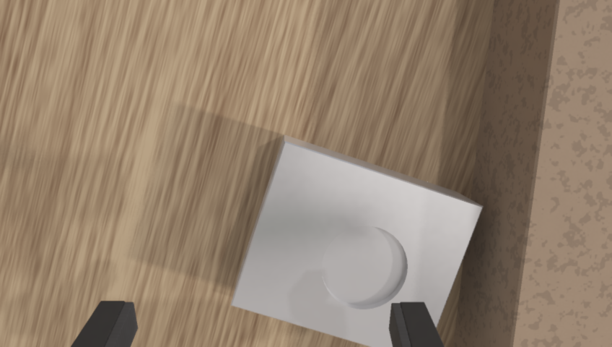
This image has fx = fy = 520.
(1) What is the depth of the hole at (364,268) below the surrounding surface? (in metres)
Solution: approx. 0.004 m
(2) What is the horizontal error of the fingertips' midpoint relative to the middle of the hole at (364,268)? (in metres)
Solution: approx. 0.039 m
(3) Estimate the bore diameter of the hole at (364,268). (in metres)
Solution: approx. 0.035 m
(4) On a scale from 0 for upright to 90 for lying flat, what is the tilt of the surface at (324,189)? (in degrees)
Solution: approx. 90 deg
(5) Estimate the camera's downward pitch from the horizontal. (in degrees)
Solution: approx. 81 deg
